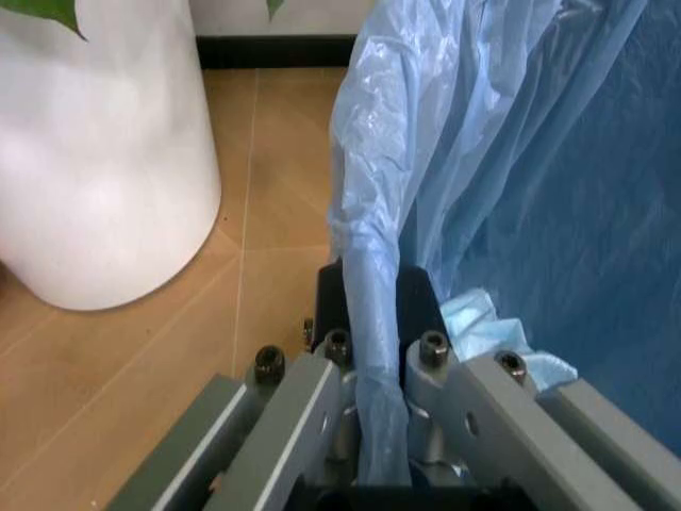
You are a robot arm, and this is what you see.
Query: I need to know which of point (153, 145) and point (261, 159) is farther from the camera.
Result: That's point (261, 159).
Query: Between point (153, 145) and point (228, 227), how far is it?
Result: It comes to 0.203 meters.
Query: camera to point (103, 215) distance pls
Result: Roughly 0.416 meters.
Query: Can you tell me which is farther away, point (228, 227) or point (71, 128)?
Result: Point (228, 227), I'd say.
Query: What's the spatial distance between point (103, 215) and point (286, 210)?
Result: Just about 0.292 meters.
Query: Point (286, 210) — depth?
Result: 0.635 meters or so.
